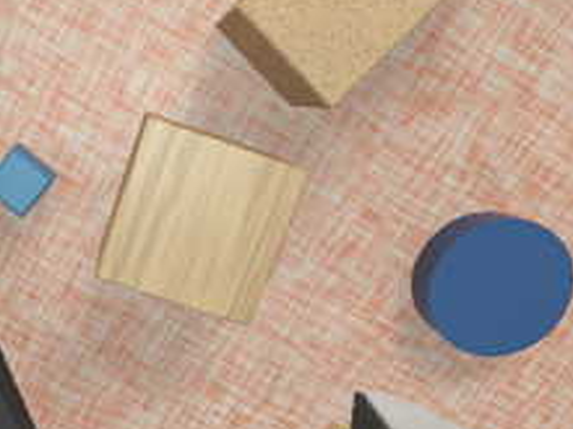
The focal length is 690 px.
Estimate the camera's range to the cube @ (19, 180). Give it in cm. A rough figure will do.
22 cm
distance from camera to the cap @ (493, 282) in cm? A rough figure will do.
27 cm
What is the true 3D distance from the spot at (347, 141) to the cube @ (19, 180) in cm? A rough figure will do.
12 cm
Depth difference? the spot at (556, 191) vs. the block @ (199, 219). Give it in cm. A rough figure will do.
8 cm
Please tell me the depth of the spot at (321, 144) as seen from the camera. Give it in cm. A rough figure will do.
26 cm
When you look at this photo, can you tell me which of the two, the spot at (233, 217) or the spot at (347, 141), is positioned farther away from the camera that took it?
the spot at (347, 141)
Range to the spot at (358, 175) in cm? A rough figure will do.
27 cm
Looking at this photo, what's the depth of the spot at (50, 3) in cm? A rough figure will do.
23 cm
